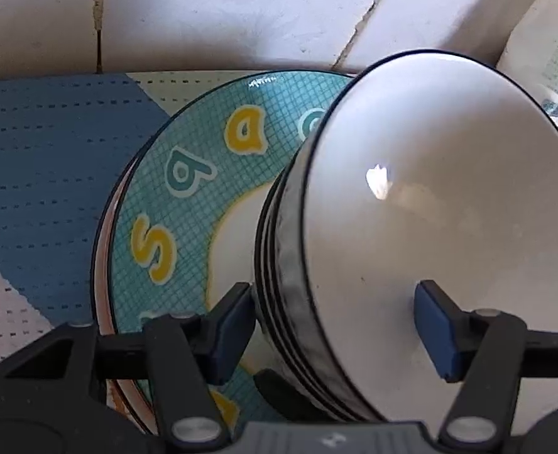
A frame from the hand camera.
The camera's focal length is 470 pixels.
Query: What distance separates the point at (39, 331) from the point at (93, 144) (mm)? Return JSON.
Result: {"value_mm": 95}
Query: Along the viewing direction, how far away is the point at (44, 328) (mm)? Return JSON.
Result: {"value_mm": 187}
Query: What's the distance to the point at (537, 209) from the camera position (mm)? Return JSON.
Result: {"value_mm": 145}
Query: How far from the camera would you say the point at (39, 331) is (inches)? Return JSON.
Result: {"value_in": 7.3}
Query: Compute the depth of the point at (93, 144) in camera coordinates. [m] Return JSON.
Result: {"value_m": 0.221}
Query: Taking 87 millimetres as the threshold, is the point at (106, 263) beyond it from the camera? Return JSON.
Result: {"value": true}
